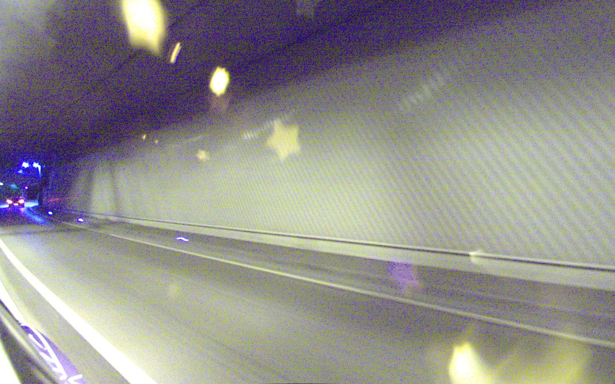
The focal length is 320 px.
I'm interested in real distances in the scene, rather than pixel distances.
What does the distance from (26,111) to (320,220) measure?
14.1 m

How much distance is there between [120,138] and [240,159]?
9.52m

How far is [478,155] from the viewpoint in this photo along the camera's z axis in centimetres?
494

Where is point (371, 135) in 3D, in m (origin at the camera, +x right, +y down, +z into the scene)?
(1.30, -1.04, 6.10)

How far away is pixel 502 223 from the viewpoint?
4788mm

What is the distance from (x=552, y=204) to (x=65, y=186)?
30.8 meters

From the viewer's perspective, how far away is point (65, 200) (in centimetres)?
2564

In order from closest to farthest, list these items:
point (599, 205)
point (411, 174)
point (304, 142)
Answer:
point (599, 205) → point (411, 174) → point (304, 142)

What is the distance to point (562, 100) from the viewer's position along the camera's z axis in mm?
4258

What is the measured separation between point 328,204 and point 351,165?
1.01m

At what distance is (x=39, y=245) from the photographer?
9036 millimetres

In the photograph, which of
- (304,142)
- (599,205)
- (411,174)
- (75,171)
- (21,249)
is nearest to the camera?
(599,205)

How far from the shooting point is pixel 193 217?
10.7 m

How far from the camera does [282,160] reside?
7726 millimetres

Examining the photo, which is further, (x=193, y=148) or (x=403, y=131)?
(x=193, y=148)

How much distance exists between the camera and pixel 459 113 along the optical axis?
200 inches

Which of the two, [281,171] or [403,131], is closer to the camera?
[403,131]

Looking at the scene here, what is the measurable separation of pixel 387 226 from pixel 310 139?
2.52 meters

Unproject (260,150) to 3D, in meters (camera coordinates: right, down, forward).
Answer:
(-1.09, -1.03, 8.32)

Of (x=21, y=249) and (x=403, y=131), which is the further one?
(x=21, y=249)

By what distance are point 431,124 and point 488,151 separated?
98 centimetres

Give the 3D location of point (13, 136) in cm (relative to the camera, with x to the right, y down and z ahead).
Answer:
(-1798, -332, 1985)

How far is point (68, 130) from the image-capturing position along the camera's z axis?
59.6ft
